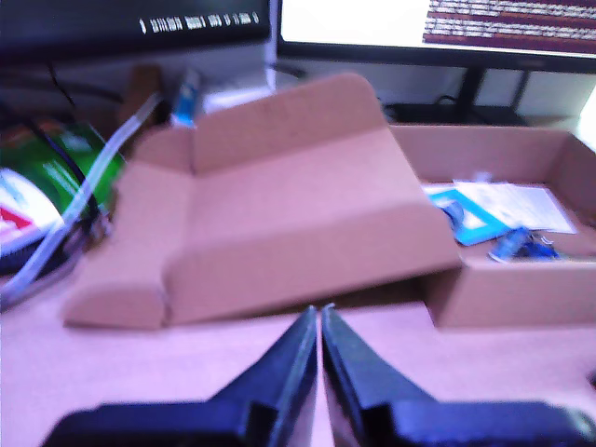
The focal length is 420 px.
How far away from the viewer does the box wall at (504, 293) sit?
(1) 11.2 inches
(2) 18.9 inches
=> 1
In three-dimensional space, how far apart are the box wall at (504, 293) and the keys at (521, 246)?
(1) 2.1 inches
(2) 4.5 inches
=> 2
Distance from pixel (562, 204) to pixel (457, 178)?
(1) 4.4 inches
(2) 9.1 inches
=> 1
